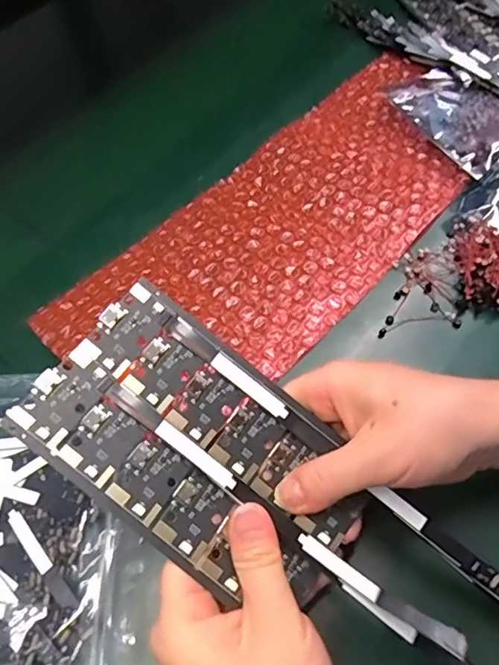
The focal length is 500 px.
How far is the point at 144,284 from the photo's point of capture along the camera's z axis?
0.695 feet

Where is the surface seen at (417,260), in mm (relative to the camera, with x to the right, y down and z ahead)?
(108, -46, 323)

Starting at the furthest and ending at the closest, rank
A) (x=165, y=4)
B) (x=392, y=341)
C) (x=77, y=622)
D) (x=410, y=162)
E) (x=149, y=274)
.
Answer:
1. (x=165, y=4)
2. (x=410, y=162)
3. (x=149, y=274)
4. (x=392, y=341)
5. (x=77, y=622)

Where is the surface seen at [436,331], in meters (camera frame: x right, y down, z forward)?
(0.111, -0.001, 0.298)

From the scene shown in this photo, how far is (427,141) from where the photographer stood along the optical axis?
374 mm

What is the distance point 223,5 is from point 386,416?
1353mm

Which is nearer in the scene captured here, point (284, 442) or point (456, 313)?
point (284, 442)

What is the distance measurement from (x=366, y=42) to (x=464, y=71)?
9.8 cm

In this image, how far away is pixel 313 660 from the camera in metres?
0.167

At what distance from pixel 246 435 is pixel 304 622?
7.0cm

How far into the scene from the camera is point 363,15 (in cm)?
46.7

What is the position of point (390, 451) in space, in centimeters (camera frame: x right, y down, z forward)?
(5.2, 4.4, 18.7)

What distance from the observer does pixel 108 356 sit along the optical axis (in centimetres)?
20.3

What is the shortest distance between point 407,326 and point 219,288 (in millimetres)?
117

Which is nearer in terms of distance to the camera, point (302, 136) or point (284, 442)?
point (284, 442)

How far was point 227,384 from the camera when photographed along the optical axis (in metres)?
0.210

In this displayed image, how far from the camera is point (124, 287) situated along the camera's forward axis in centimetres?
32.1

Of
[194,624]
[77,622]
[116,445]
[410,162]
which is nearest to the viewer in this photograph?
[194,624]

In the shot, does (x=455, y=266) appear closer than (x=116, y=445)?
No

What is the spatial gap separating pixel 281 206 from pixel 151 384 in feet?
0.641

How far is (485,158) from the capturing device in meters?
0.349

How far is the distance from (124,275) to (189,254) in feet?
0.146

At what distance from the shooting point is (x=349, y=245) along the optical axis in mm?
332
